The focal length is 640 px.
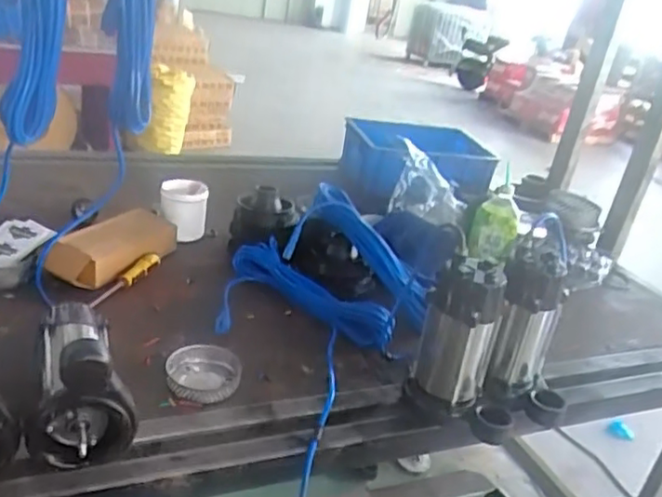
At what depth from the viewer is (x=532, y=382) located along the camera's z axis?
983mm

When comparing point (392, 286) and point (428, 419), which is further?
point (392, 286)

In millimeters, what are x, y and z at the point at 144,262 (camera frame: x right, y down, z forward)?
(-330, 26, 1131)

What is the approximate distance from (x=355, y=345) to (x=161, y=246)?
408mm

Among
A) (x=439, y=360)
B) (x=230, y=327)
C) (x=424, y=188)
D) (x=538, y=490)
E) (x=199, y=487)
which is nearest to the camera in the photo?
(x=199, y=487)

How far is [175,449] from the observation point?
0.805m

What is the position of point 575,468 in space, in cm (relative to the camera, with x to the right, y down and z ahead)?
(70.8, 63.8, 185.3)

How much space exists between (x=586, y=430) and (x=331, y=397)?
1.536 metres

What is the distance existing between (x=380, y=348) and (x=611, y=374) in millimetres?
428

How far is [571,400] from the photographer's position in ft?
3.411

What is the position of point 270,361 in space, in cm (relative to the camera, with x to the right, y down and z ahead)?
(-9.3, 17.3, 97.8)

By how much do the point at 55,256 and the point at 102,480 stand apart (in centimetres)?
44.7

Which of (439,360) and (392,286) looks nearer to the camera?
(439,360)

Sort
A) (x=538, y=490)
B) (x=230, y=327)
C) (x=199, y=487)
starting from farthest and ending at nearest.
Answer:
(x=538, y=490) > (x=230, y=327) > (x=199, y=487)

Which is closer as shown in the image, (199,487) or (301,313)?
(199,487)

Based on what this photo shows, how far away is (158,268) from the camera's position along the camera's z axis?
1.192 meters

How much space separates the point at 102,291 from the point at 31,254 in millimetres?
141

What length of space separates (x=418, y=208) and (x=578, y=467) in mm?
960

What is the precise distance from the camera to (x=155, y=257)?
1.143 meters

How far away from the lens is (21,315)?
0.980 m

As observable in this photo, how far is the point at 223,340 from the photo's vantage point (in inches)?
39.89

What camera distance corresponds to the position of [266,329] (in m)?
1.056

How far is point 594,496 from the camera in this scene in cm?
180.3
